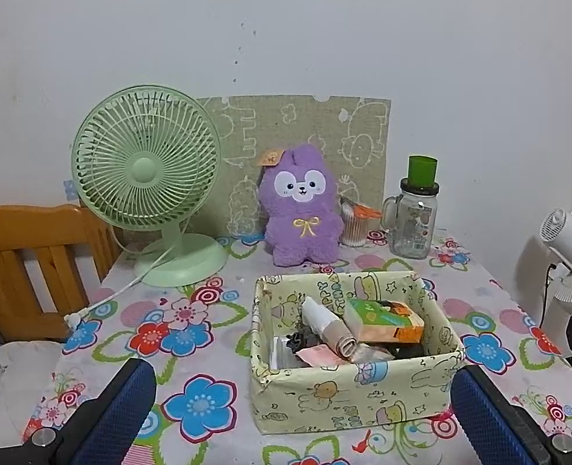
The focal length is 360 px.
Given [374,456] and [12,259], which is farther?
[12,259]

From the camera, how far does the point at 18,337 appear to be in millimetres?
764

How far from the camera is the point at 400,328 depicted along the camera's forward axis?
1.082ft

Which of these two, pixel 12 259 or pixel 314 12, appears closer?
pixel 314 12

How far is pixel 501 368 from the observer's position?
37.5 cm

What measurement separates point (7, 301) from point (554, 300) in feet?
4.694

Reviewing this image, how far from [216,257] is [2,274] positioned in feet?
1.983

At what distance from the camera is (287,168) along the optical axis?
640mm

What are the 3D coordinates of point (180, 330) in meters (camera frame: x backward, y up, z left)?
(-0.470, -0.135, 0.149)

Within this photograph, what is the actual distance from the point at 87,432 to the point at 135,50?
27.09 inches

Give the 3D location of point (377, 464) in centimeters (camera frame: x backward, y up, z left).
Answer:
(-27.9, -22.0, -8.6)

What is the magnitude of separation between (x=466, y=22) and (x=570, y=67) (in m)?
0.346

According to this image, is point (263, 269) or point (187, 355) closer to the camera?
point (187, 355)

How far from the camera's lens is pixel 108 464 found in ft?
0.226

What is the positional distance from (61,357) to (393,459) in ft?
1.441

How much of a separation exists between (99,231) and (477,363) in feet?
2.338

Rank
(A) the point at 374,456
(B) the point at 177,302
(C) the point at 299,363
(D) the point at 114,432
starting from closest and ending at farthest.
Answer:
1. (D) the point at 114,432
2. (A) the point at 374,456
3. (C) the point at 299,363
4. (B) the point at 177,302

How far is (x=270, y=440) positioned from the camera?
1.020ft

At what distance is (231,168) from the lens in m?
0.692

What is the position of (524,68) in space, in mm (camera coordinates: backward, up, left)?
(-629, 399, -547)

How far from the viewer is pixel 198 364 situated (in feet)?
1.353

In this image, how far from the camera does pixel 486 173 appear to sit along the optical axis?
73.5 cm

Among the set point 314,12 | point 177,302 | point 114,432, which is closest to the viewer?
point 114,432
